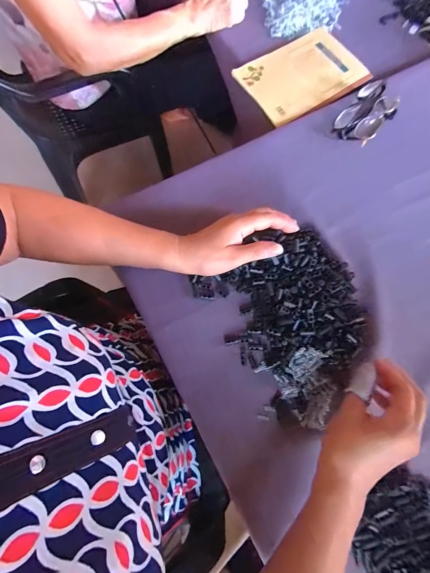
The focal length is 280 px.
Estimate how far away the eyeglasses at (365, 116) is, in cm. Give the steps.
Opposite edges: (332, 134), (385, 81)
Actual span ≈ 12.5 cm
Apparent span = √((385 − 332)² + (134 − 81)²) = 75 px
Depth = focal length × actual span / apparent span = 280 × 12.5 / 75 = 46.7 cm
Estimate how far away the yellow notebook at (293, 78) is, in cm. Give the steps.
Opposite edges: (253, 100), (352, 53)
Actual span ≈ 19.8 cm
Apparent span = √((352 − 253)² + (100 − 53)²) = 110 px
Depth = focal length × actual span / apparent span = 280 × 19.8 / 110 = 50.4 cm
